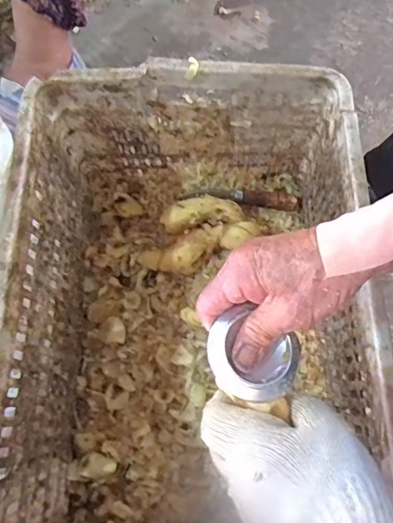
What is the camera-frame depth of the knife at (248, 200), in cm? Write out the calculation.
Opposite edges: (184, 194), (301, 208)
True size parallel to the image plane ≈ 17.4 cm
Size in the image = sqrt((301 - 184)^2 + (208 - 194)^2) = 118 px
Focal length ≈ 480 px
Depth = focal length * true size / size in the image = 480 * 17.4 / 118 = 70.8 cm
